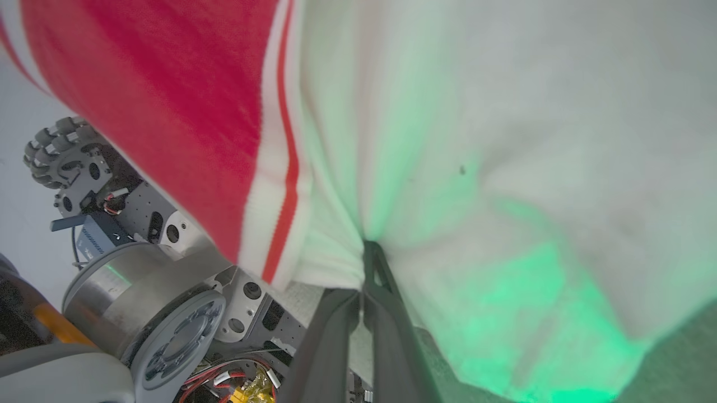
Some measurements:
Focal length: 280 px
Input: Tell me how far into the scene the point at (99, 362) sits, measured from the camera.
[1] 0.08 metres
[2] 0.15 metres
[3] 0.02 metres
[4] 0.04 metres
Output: [2] 0.15 metres
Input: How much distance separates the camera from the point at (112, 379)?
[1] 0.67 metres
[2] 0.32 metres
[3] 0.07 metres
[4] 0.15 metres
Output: [4] 0.15 metres
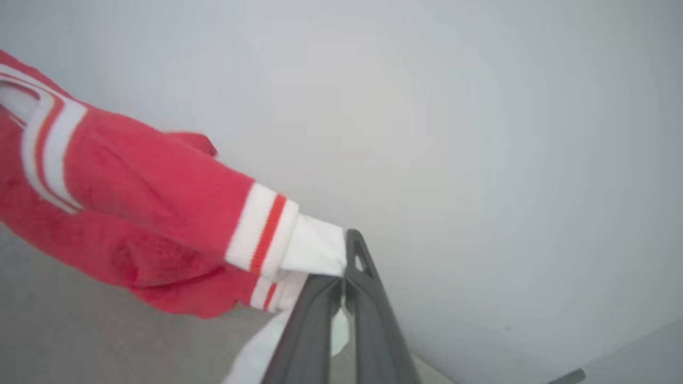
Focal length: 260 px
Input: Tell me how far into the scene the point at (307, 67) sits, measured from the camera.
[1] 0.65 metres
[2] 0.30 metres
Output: [2] 0.30 metres
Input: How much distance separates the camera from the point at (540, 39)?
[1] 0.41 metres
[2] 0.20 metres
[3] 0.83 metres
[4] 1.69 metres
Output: [2] 0.20 metres
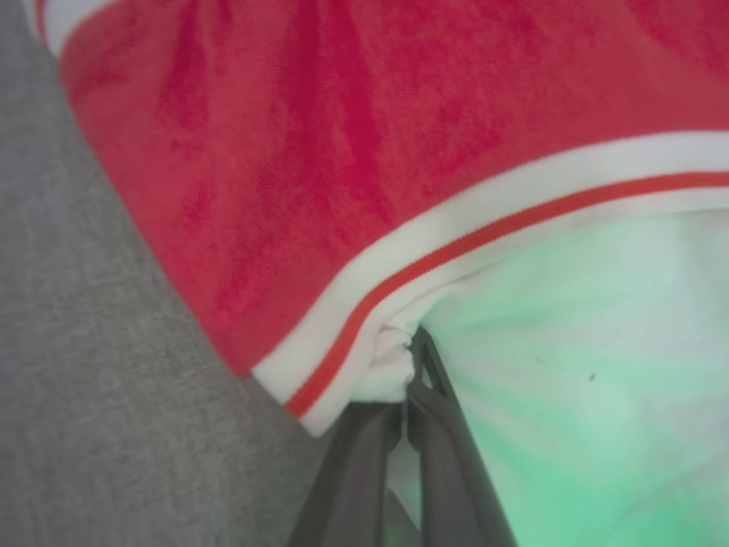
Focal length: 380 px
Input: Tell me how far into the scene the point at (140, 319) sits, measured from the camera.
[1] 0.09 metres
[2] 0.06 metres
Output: [1] 0.09 metres
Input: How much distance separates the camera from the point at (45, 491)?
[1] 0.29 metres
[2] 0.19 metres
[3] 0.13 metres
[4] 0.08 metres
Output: [4] 0.08 metres
